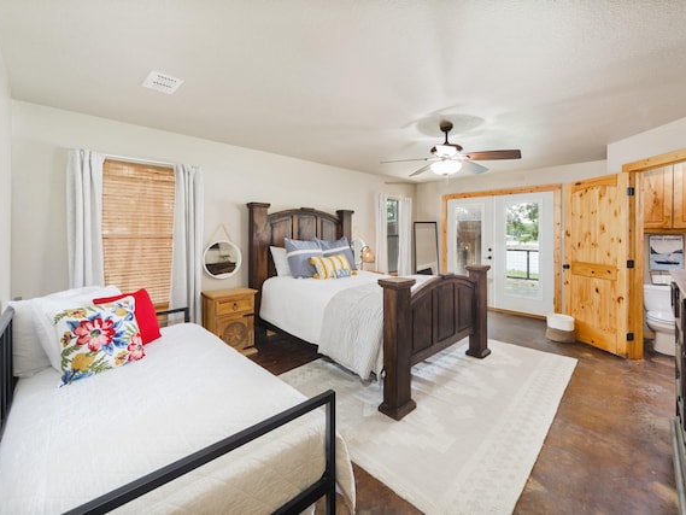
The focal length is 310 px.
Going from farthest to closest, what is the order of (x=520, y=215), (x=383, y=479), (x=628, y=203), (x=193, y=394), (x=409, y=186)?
(x=409, y=186) > (x=520, y=215) > (x=628, y=203) > (x=383, y=479) > (x=193, y=394)

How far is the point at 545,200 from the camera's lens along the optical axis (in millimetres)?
4834

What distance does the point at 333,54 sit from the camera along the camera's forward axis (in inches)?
75.6

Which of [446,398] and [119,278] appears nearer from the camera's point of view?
[446,398]

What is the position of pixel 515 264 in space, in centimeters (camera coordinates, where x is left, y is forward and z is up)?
(-297, 521, -12)

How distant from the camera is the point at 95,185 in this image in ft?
9.74

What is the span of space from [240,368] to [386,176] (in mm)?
4753

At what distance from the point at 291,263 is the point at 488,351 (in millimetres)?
2477

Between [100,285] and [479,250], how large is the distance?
17.9ft

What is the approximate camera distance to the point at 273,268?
163 inches

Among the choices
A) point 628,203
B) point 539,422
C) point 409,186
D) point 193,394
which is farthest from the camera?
point 409,186

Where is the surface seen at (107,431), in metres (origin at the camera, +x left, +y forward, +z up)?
(0.87, 1.21, -0.64)

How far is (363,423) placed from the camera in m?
2.22

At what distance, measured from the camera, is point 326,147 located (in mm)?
3919

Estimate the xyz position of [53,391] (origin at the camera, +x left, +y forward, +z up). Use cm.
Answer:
(135, 155, -63)

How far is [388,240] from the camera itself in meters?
5.91

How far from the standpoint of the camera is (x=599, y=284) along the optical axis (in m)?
3.50

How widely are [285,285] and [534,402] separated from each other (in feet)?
8.58

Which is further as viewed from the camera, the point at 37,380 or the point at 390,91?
the point at 390,91

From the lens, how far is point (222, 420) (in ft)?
4.11

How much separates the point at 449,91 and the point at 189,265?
10.00 ft

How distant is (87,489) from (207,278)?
298 centimetres

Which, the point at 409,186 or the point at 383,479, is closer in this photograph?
the point at 383,479
